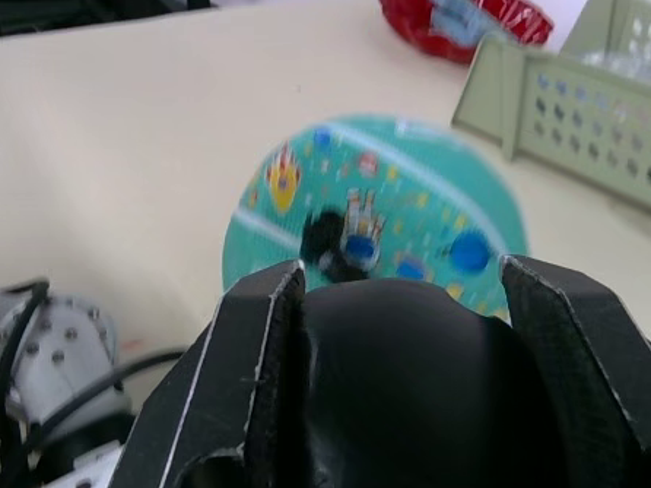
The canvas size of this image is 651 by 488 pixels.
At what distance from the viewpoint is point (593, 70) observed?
48.2 centimetres

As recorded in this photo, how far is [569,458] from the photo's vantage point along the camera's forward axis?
0.217 ft

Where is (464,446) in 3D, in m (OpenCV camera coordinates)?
(0.016, 0.023, 0.065)

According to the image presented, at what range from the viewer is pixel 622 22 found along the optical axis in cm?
65.4

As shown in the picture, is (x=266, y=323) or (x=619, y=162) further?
(x=619, y=162)

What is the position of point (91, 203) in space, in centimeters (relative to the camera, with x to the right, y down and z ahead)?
(-19.7, -3.4, 48.7)

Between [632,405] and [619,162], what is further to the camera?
[619,162]

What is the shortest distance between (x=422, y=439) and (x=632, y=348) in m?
0.03

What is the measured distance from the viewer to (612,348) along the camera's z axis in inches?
2.42

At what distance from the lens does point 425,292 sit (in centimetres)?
8.5

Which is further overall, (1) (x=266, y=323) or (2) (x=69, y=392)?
(2) (x=69, y=392)

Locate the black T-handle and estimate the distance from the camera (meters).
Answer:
[413,436], 0.066 meters

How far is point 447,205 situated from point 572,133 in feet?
0.96

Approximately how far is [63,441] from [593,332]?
254mm

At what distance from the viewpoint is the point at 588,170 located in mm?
519

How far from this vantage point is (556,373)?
0.230 ft

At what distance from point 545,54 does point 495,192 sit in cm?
27.5

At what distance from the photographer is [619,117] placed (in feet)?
1.58
